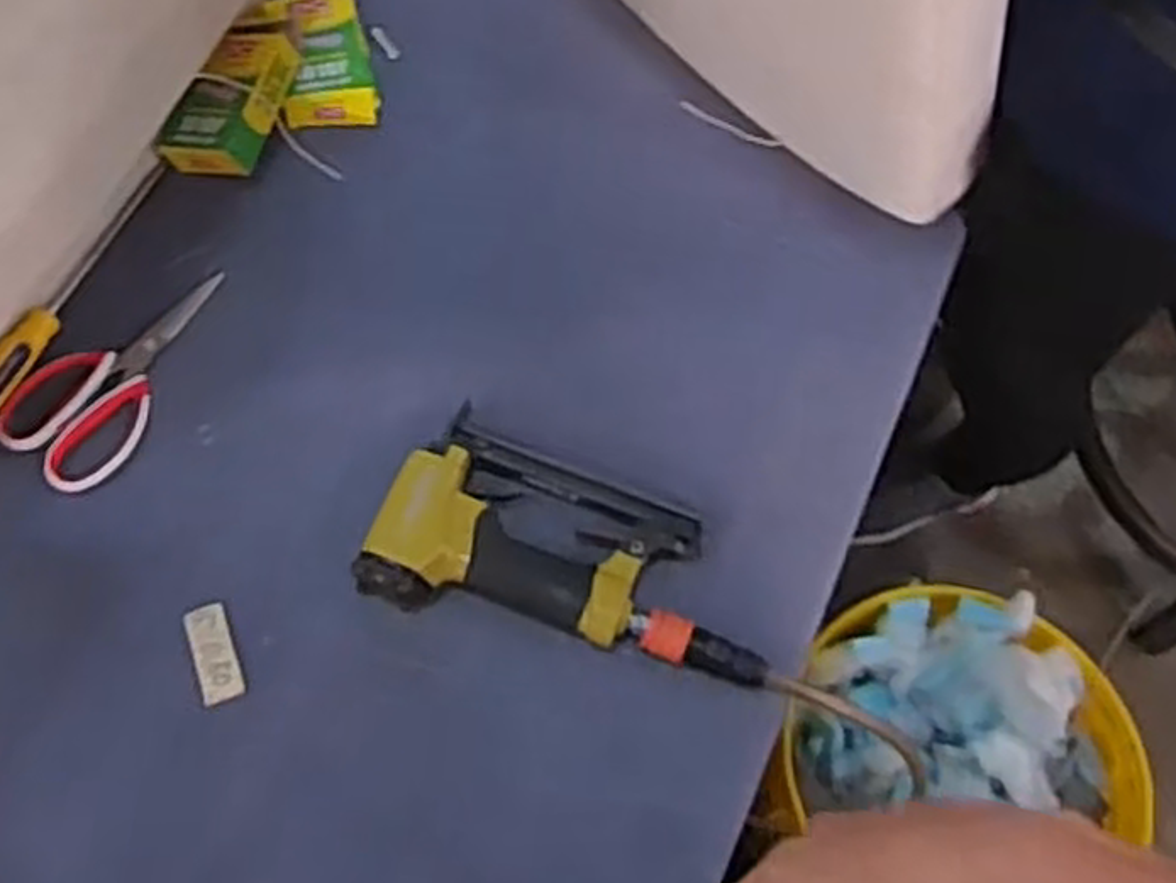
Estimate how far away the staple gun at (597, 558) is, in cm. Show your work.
Edge pixels: (369, 528), (779, 679)
Real size ≈ 28.1 cm
Apparent size = √((779 − 369)² + (679 − 528)²) = 437 px
Focal length ≈ 1230 px
Depth = focal length × real size / apparent size = 1230 × 28.1 / 437 = 79.1 cm
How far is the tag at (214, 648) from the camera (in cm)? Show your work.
Edge pixels: (201, 605), (227, 704)
Real size ≈ 6.4 cm
Apparent size = √((227 − 201)² + (704 − 605)²) = 102 px
Depth = focal length × real size / apparent size = 1230 × 6.4 / 102 = 77.2 cm
